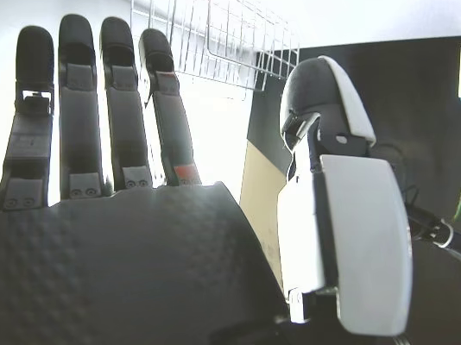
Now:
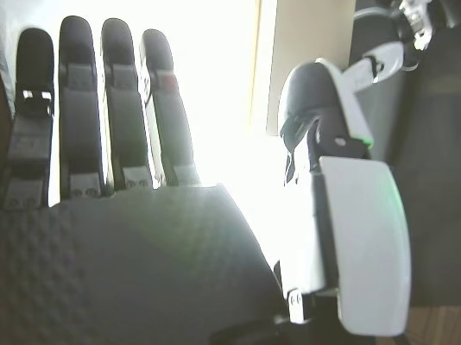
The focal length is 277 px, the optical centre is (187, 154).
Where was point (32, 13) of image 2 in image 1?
out of view
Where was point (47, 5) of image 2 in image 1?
out of view
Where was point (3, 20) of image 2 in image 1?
out of view
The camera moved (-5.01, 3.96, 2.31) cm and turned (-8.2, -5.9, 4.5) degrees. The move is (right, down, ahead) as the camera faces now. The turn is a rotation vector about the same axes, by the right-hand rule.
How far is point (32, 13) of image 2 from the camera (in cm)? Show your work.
Same point in image 1: out of view, so can't triangulate
Depth by eye: about 25.0 cm
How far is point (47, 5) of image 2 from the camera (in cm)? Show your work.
Same point in image 1: out of view, so can't triangulate
Depth by eye: about 25.8 cm
